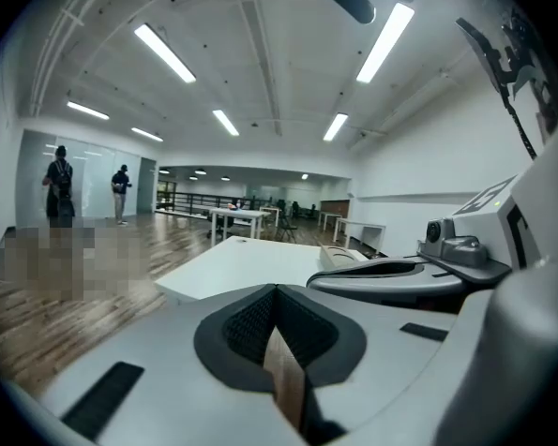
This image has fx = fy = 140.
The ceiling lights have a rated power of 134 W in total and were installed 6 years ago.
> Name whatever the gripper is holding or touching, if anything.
Nothing that can be seen
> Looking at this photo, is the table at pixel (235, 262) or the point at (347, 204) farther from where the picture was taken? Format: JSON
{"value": "point at (347, 204)"}
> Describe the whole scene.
A fisheye view looks past grey and black robot parts into a large room with a wood-look floor, white walls and long ceiling lights. White tables stand in the middle and further back, and two people in dark tops stand on the left near glass panels. Part of the floor on the left is pixelated.
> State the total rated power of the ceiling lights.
134 W
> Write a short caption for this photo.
A wide-angle robot camera view of a bright room with white tables, a wooden floor and two people in the background.
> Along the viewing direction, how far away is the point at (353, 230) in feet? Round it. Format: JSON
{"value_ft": 15}
